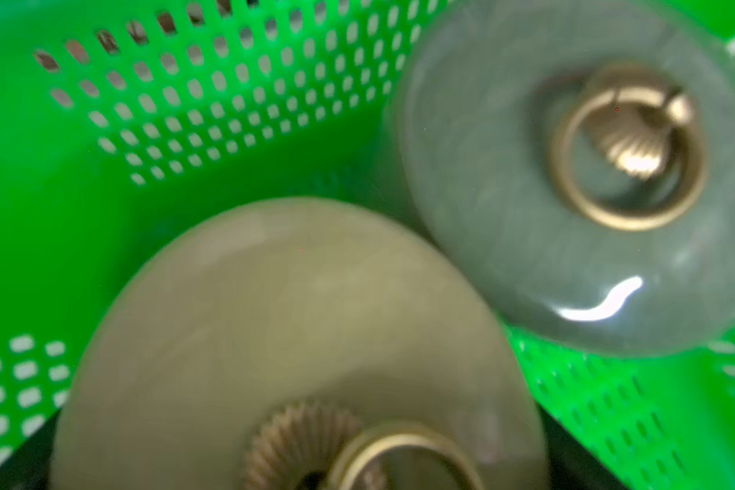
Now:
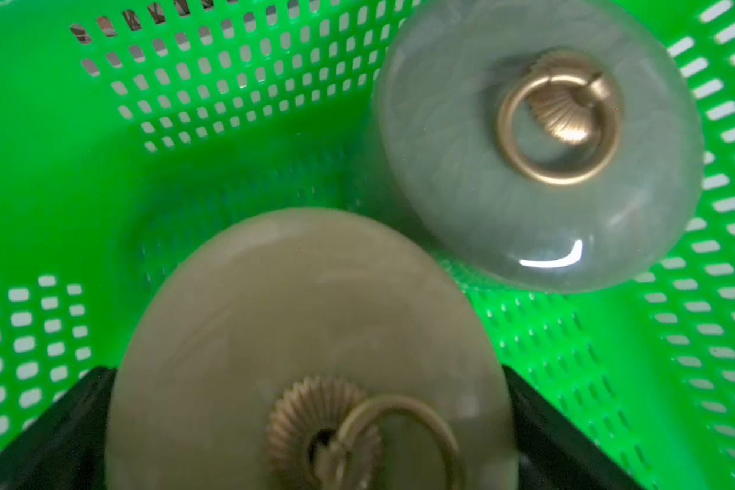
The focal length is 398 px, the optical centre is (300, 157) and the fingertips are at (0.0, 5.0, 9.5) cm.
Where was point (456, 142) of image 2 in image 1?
[497, 173]
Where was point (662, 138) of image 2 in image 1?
out of view
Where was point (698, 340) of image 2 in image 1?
out of view
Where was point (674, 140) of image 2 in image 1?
out of view
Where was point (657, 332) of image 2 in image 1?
[729, 389]
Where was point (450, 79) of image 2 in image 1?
[485, 97]
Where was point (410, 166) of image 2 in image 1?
[439, 201]
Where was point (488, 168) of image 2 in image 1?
[538, 205]
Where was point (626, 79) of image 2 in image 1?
[703, 94]
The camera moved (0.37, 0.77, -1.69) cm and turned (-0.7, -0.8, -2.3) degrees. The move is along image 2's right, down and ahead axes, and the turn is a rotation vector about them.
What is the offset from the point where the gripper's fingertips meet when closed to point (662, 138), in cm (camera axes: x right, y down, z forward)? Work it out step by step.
In image 1: out of view, so can't triangulate
Depth ≈ 9.2 cm
Right of the camera = (x − centre x) × depth ÷ focal length = (662 − 300) × 9.2 ÷ 398 = 8.4 cm
Down from the camera = (y − centre y) × depth ÷ focal length = (138 − 157) × 9.2 ÷ 398 = -0.4 cm
From the fingertips = (right, down, depth) − fingertips = (8.4, -0.4, 9.2) − (0.0, 5.0, 9.5) = (8.4, -5.4, -0.3) cm
Between the fingers? no
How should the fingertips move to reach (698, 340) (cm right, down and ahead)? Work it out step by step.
In image 1: out of view, so can't triangulate
Depth ≈ 14.0 cm
Right of the camera ≈ 14.1 cm
Down from the camera ≈ 6.1 cm
From the fingertips = (right, down, depth) − fingertips = (14.1, 6.1, 14.0) − (0.0, 5.0, 9.5) = (14.1, 1.1, 4.5) cm
Between the fingers? no
